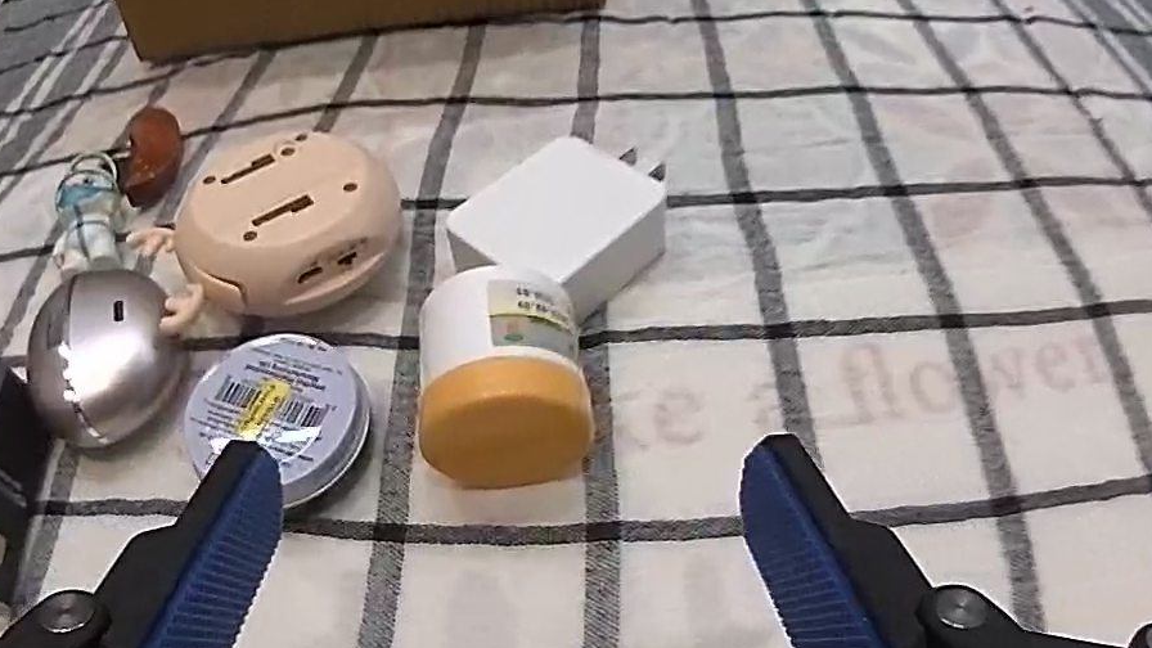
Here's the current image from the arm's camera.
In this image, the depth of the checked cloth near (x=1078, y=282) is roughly 8in.
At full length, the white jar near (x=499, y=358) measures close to 2in.
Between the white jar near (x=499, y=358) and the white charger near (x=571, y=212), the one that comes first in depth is the white jar.
